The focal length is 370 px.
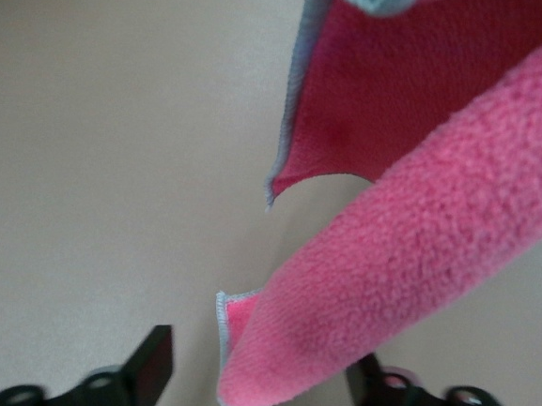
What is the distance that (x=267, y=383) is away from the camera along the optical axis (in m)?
0.117

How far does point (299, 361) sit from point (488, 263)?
60 millimetres

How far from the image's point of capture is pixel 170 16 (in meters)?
0.428

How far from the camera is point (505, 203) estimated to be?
0.239 ft

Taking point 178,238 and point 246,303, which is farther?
point 178,238

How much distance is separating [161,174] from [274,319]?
0.264m

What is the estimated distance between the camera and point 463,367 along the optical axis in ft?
1.101

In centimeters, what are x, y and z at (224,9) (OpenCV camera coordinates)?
(-5.8, -24.1, 45.2)

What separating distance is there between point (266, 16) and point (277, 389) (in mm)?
459

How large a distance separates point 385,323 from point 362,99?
0.094 metres

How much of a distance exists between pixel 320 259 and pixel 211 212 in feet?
0.828

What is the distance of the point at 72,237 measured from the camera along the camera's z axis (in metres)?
0.306

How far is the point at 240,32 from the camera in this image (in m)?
0.443

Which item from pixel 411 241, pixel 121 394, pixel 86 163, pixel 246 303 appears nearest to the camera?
pixel 411 241

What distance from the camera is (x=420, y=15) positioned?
0.104m

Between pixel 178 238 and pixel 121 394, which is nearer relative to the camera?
pixel 121 394

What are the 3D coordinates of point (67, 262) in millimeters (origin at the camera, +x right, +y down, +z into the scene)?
(-164, 48, 297)

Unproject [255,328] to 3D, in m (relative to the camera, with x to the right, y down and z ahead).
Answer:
(-0.005, 0.041, 0.120)

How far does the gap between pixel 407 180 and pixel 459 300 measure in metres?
0.338

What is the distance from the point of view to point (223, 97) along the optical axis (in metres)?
0.398

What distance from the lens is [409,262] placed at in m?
0.083

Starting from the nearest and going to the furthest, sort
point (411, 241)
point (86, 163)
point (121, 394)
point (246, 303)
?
1. point (411, 241)
2. point (121, 394)
3. point (246, 303)
4. point (86, 163)

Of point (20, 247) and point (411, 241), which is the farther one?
point (20, 247)
